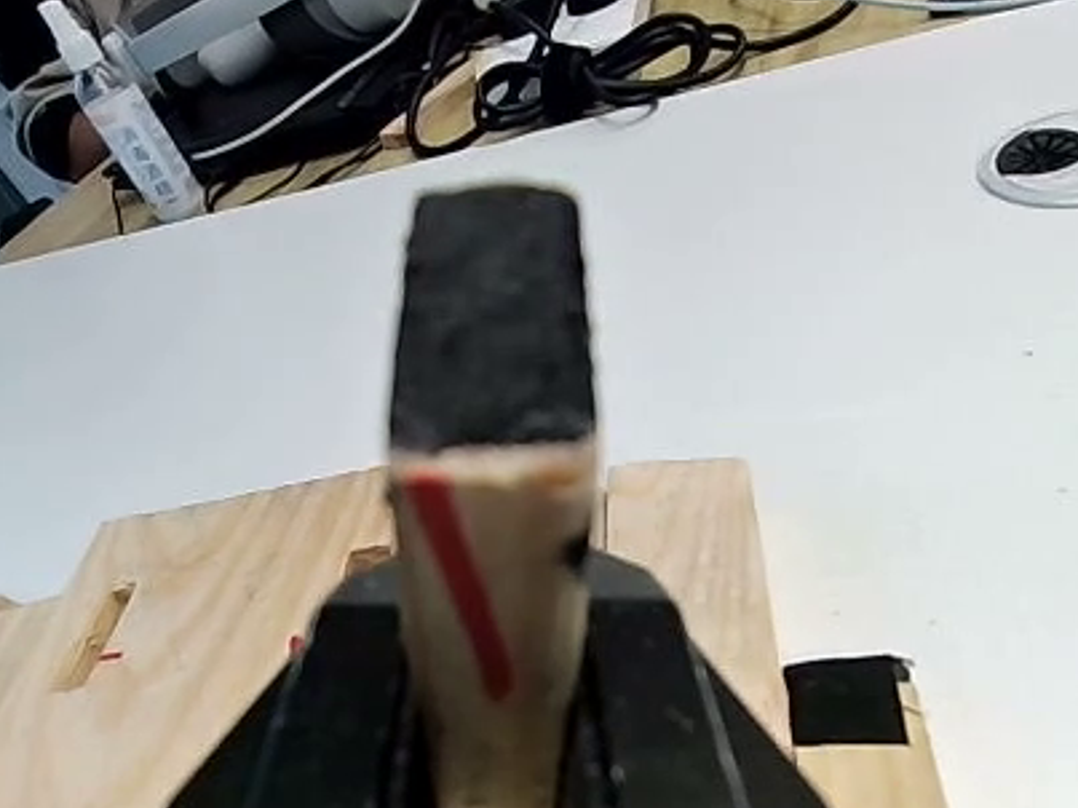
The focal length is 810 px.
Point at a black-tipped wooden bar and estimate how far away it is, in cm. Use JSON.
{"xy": [493, 509], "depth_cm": 5.6}
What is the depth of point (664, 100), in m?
0.409
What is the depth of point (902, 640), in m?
0.177
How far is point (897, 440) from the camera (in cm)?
21.5
